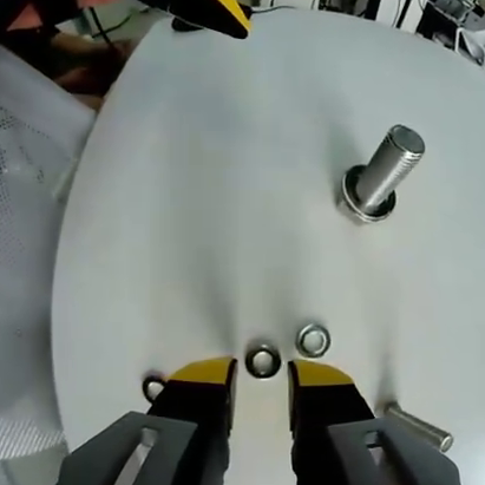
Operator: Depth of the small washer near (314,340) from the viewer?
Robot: 12.5 centimetres
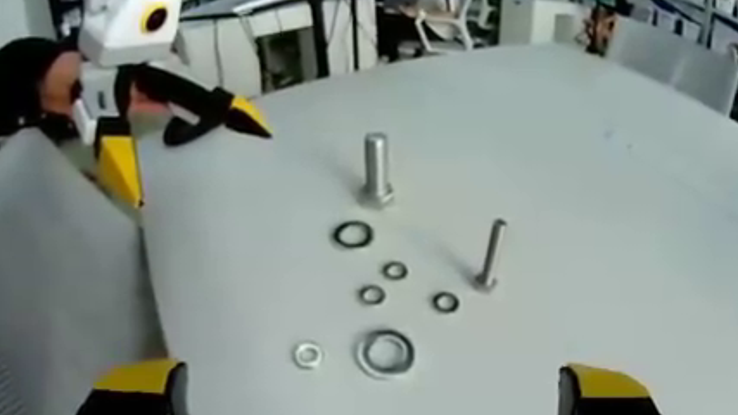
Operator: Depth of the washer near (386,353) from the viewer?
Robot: 21.6 centimetres
